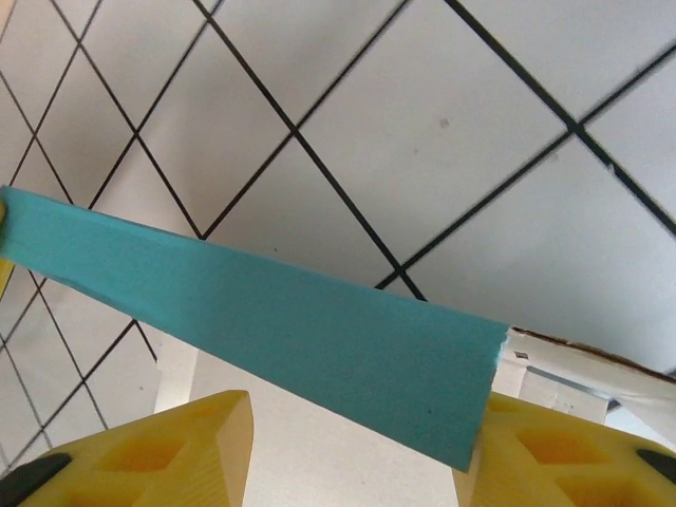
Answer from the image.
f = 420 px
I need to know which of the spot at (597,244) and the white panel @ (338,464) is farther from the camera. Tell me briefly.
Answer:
the white panel @ (338,464)
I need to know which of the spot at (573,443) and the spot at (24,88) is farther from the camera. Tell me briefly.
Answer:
the spot at (24,88)
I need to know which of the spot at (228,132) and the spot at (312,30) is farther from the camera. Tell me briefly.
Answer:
the spot at (228,132)
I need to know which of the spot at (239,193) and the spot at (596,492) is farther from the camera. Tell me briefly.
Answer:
the spot at (239,193)
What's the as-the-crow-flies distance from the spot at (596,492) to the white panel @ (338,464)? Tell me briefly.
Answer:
It's about 207 mm.
